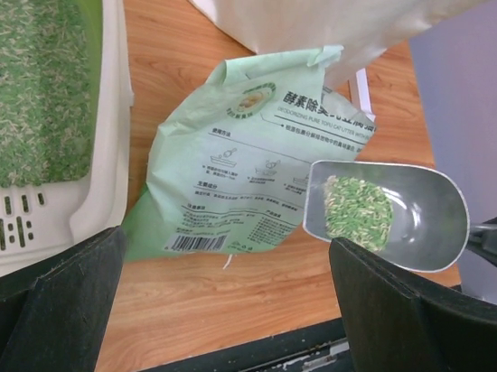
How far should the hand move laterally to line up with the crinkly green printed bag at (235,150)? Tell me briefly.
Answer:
Close to 0.4 centimetres right.
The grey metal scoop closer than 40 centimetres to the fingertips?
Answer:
Yes.
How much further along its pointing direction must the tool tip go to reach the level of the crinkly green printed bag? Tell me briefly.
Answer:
16.6 centimetres or so.
